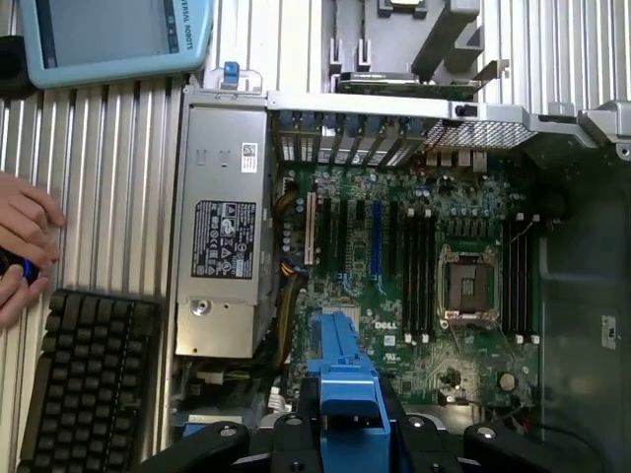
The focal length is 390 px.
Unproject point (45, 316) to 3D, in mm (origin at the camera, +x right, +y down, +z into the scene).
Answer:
(-334, 94, 477)

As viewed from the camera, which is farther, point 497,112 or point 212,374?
point 212,374

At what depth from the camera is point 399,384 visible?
46.6cm

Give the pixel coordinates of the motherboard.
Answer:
(434, 247)

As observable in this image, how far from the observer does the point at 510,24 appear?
1.716 ft

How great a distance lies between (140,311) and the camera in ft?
1.488

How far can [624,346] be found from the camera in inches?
13.83

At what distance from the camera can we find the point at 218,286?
0.321 meters

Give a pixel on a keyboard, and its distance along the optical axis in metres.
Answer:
(90, 385), 0.439 metres

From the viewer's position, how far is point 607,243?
37.5cm

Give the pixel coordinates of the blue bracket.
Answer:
(344, 378)

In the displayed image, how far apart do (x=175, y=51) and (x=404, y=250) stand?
0.372 m

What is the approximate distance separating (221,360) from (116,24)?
42.5 cm

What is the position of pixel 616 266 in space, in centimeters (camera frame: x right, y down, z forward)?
(28.6, 2.4, 36.3)

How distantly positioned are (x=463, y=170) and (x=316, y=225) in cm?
19.5

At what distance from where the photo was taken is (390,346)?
46.9 cm

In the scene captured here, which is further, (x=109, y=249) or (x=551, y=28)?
(x=551, y=28)

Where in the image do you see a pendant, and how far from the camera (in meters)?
[109, 33], 0.473 meters

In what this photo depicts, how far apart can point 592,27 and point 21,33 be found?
76.5cm

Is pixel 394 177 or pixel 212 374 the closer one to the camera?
pixel 212 374

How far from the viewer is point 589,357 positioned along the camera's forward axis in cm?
39.5
